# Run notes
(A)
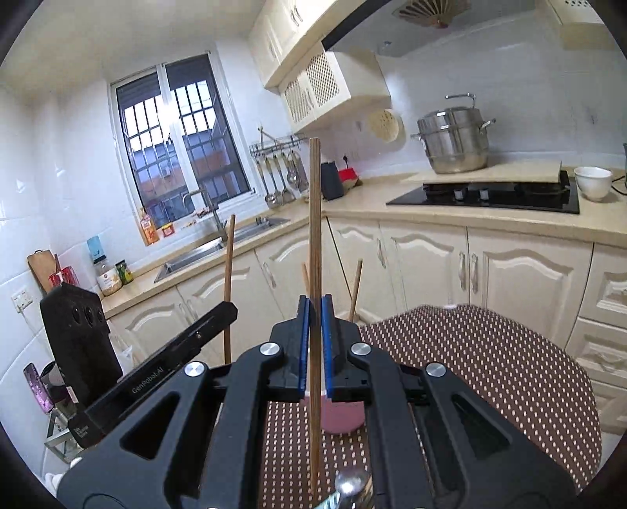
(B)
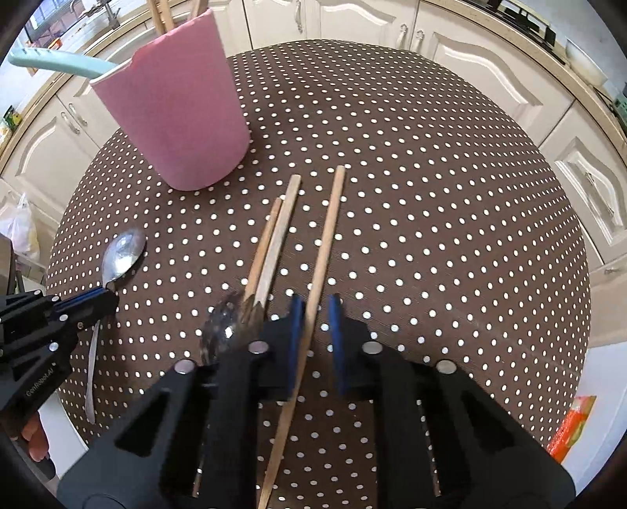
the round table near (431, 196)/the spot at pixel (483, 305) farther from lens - the round table near (431, 196)
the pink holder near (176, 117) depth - 4 in
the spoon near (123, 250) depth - 5 in
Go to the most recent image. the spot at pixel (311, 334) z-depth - 4 in
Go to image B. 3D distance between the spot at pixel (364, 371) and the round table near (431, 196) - 5 in
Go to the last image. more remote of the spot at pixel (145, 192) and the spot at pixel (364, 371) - the spot at pixel (145, 192)
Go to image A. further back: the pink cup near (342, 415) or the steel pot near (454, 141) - the steel pot
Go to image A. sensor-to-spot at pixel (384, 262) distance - 41 in
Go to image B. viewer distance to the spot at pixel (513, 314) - 4 in
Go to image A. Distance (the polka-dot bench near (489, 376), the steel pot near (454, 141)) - 31 in
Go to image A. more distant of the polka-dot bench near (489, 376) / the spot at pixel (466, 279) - the spot at pixel (466, 279)
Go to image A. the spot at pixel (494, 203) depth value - 22 in
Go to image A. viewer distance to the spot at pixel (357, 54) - 42 in
